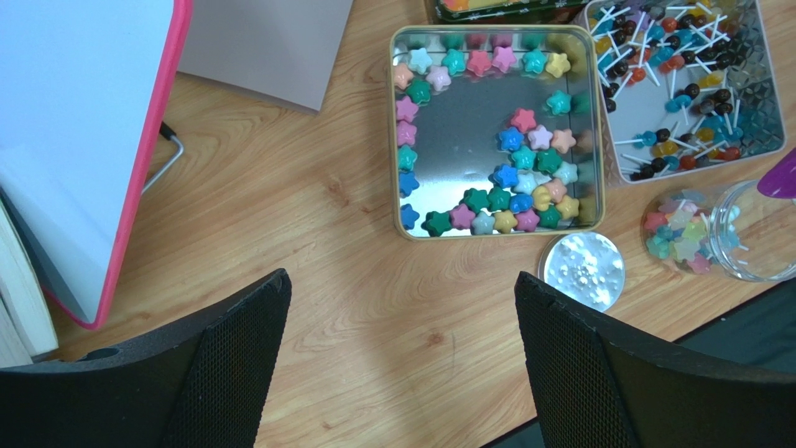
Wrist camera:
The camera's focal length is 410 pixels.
1. How close are the fingertips to the round lid at pixel (581, 265), distance-wise, in inches? No need to be exact.
12 inches
2. Need depth of the purple plastic scoop at pixel (778, 182) from the camera. Give it in inches. No need to be exact.
11 inches
3. The gripper needs to line up with the purple plastic scoop at pixel (778, 182); what side-to-side move does that take, in inches? No need to be exact.
right by 11 inches
